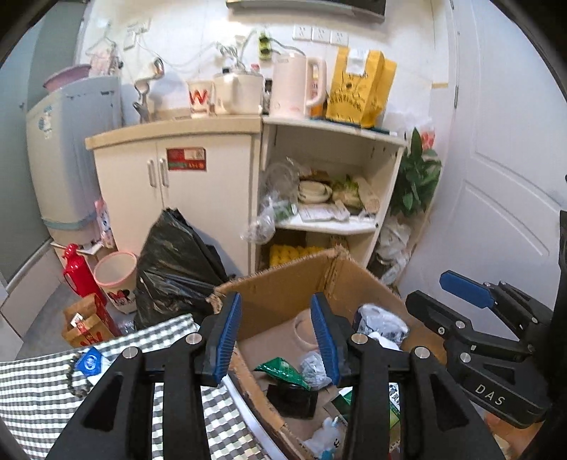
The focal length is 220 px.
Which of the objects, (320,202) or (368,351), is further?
(320,202)

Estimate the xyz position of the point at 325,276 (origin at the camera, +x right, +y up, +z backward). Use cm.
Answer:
(8.8, -5.9, -37.4)

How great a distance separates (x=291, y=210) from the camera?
798 millimetres

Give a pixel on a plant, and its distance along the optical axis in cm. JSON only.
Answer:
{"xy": [416, 177], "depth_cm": 70.9}

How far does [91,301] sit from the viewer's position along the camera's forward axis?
1.938 feet

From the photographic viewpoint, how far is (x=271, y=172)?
0.78 metres

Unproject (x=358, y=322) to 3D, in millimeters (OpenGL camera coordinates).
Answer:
(124, -119, -293)

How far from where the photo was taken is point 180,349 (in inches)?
2.71

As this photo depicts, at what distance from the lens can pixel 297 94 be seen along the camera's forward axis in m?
0.58

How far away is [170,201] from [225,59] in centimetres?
72.0

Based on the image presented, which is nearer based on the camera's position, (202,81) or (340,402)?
(340,402)

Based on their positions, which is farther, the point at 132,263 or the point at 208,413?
the point at 132,263

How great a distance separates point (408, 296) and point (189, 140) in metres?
0.69

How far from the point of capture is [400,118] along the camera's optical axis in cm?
69.3

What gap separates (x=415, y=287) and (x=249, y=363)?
984mm

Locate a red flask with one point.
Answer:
(76, 271)

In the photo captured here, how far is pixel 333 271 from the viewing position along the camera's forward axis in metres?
0.37

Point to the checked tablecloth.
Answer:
[32,396]

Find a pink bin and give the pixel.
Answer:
[115, 276]

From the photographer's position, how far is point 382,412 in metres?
0.04

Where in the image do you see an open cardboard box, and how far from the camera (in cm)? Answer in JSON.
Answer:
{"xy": [284, 287], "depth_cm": 33.3}

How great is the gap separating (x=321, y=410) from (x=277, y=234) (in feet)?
3.08

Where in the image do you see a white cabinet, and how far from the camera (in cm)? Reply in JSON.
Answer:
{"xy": [184, 198], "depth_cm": 71.1}
